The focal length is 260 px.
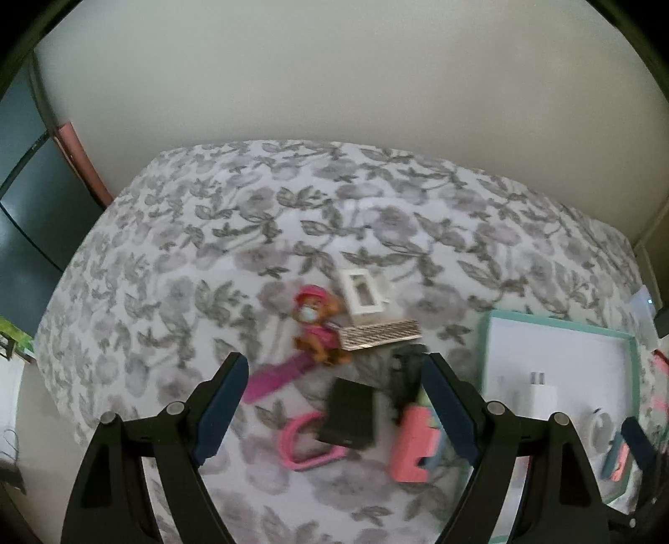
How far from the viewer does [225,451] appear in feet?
0.665

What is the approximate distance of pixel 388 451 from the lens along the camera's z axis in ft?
0.637

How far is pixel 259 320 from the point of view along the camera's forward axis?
273mm

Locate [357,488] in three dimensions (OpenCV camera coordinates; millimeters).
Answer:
(21, 180, 178)

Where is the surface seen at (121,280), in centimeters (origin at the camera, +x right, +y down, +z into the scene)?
(-36.6, -1.2, 33.2)

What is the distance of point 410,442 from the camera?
172 mm

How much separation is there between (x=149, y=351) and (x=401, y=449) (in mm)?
310

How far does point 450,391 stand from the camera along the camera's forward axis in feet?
0.265

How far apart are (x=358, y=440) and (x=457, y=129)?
484 mm

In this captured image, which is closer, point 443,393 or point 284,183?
point 443,393

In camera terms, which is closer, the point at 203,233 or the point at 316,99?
the point at 203,233

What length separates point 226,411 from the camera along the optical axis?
3.18 inches

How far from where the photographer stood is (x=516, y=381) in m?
0.204

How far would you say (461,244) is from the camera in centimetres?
29.4

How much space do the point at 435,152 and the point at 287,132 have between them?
31.0cm

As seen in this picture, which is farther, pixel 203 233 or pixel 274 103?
pixel 274 103

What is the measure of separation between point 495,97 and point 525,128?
0.259ft
